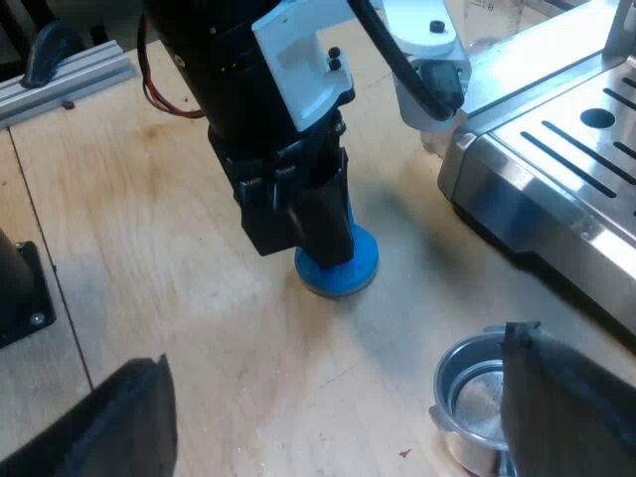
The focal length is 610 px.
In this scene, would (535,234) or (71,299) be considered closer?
(535,234)

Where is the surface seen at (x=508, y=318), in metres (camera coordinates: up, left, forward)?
(-0.037, -0.098, 0.330)

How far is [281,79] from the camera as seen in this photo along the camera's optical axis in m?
0.251

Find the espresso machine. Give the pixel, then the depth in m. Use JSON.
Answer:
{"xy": [537, 189], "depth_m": 0.316}

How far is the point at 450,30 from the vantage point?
0.254 metres

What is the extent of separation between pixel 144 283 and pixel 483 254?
210mm

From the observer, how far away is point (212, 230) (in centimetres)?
40.7

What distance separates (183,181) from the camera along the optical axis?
445 millimetres

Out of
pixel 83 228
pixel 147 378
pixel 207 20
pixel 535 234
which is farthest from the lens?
pixel 83 228

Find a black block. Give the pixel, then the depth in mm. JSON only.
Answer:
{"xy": [20, 288], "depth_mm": 366}

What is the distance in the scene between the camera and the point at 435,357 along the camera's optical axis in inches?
12.62

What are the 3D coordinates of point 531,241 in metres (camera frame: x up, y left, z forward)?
(0.004, -0.109, 0.325)

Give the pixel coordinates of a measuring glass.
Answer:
(489, 12)

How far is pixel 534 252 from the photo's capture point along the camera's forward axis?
32.9cm

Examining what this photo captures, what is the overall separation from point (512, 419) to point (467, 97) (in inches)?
12.04

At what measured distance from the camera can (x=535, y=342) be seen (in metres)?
0.099

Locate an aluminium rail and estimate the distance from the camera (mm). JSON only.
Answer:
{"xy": [60, 84], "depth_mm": 528}

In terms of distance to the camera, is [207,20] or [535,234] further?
[535,234]

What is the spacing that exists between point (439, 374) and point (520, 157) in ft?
0.435

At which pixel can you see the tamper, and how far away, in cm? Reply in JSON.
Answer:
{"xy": [343, 270], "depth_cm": 34.9}

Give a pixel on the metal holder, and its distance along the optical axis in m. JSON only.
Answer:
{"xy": [477, 402], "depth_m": 0.284}

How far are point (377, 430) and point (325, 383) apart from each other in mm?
38

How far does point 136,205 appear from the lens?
0.434m
